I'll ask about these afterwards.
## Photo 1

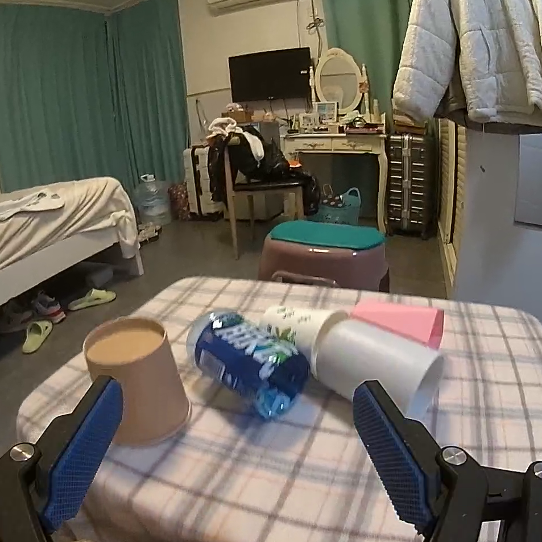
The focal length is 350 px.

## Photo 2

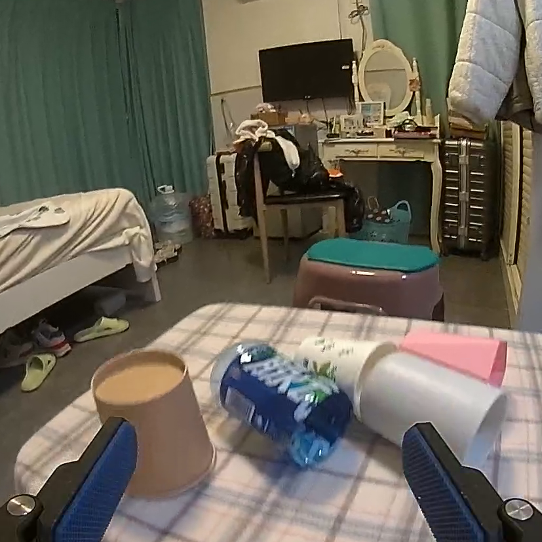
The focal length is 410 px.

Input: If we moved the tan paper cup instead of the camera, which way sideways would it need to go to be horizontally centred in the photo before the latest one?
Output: Right.
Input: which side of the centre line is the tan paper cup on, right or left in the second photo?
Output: Left.
